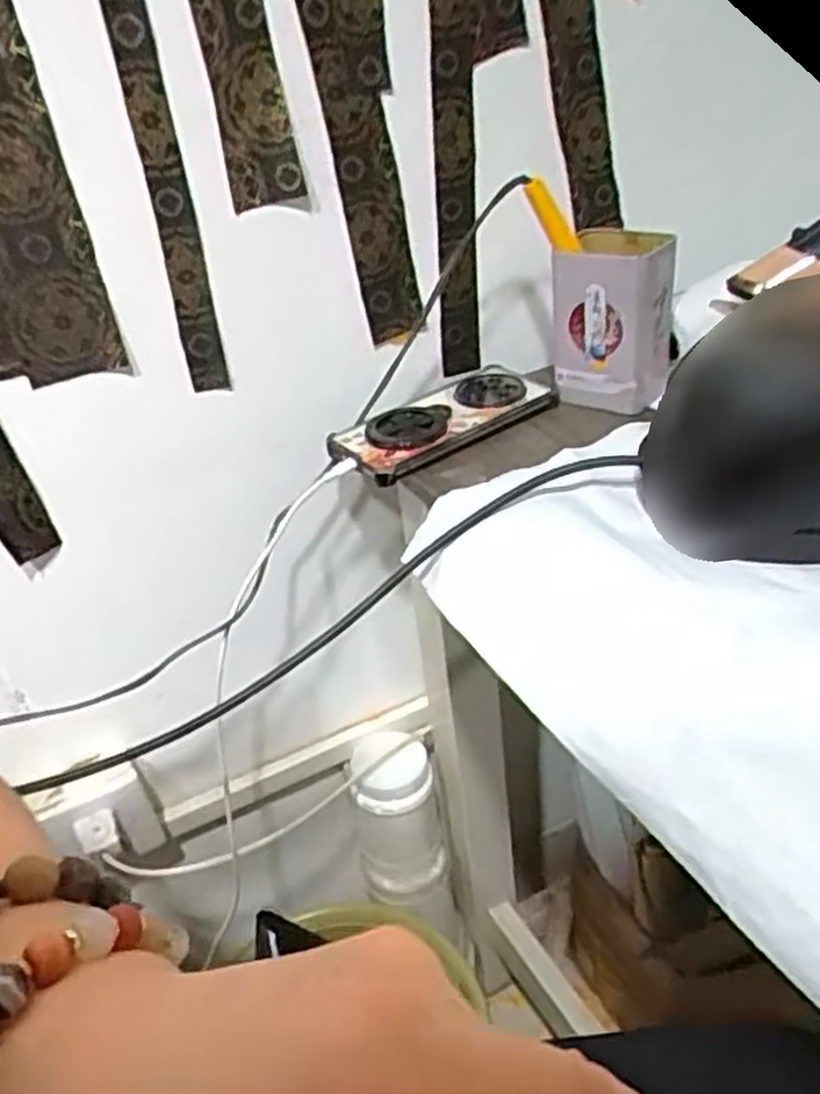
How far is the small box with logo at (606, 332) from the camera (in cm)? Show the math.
Edges: (613, 229), (613, 413)
Actual span ≈ 13.3 cm
Span in pixels = 413 − 229 = 184 px
Focal length ≈ 880 px
Distance = focal length × actual span ÷ span in pixels = 880 × 13.3 ÷ 184 = 63.6 cm
